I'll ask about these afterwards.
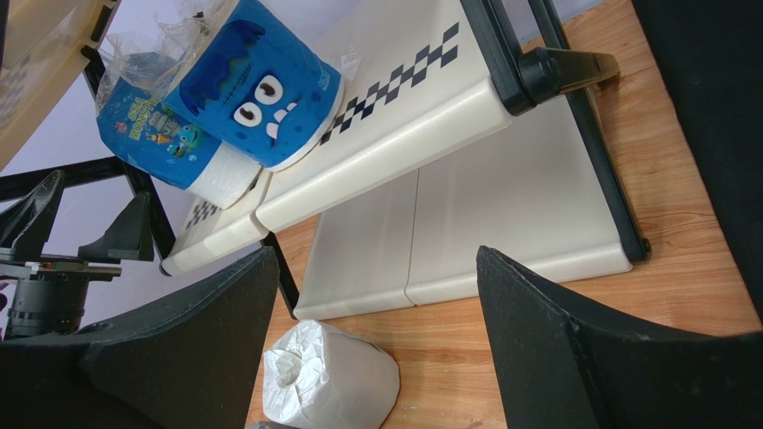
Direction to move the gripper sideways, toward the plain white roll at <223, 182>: left.
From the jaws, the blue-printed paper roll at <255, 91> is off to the left as seen in the photo.
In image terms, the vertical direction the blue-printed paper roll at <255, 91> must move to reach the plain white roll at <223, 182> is down.
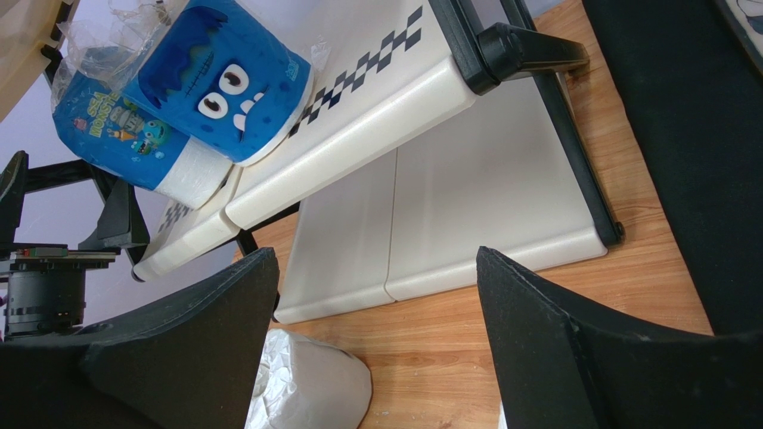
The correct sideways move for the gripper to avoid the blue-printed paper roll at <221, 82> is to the right.
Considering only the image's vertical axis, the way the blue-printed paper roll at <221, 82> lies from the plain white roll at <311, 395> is up.
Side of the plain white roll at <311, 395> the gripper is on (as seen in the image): right
